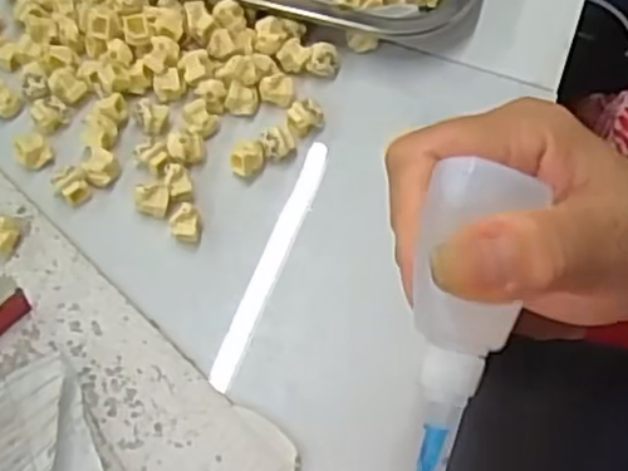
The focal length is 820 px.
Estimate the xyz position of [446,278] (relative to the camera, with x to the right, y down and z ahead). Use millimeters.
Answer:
(33, 11, 202)

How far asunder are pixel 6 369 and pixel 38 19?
0.592 ft

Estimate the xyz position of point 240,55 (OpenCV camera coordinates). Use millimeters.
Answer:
(-34, -83, 390)

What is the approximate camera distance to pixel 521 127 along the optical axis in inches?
9.42

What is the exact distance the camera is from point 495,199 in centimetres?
22.3

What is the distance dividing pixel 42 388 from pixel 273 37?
0.20 meters

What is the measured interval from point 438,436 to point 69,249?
19.6 centimetres

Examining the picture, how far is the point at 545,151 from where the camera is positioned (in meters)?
0.24

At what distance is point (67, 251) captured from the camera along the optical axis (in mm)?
351

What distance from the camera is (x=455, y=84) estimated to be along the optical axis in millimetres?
411

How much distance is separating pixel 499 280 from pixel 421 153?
4.6 centimetres

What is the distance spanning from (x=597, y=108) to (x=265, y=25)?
1.328 ft

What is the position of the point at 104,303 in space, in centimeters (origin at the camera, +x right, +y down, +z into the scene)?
(-8.7, 2.9, 33.9)

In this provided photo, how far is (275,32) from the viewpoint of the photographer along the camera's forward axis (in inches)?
15.86

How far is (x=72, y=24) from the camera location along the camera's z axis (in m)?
0.40

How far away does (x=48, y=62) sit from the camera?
392 mm

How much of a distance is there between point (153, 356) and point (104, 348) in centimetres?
2.1

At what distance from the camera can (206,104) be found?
387 millimetres
